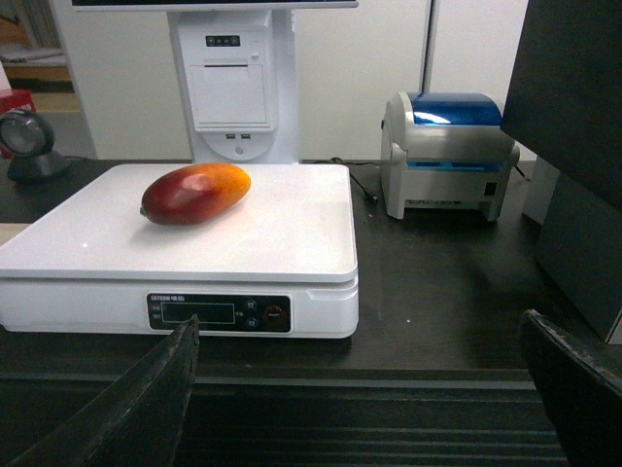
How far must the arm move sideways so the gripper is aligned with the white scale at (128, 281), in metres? 0.18 metres to the left
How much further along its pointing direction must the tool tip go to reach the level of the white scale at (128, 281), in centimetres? 21 centimetres
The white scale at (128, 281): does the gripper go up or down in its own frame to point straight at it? down
